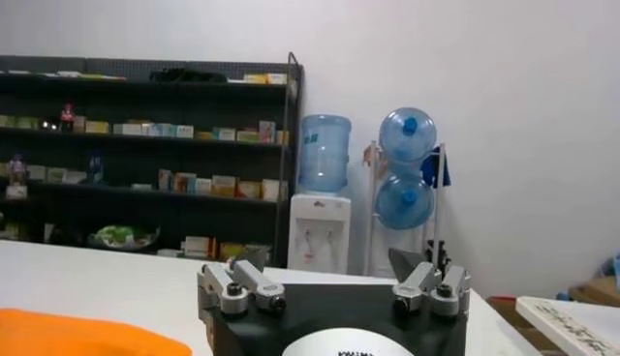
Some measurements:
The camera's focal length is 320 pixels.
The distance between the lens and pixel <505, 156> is 1.83 metres.
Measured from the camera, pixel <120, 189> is 1.80 metres away.
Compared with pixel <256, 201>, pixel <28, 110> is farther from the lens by 0.42 metres.
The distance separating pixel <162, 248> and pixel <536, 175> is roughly 2.29 metres.
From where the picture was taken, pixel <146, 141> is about 1.98 metres away.
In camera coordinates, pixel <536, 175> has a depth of 1.81 metres.
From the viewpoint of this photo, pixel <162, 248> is 2.01 metres away.
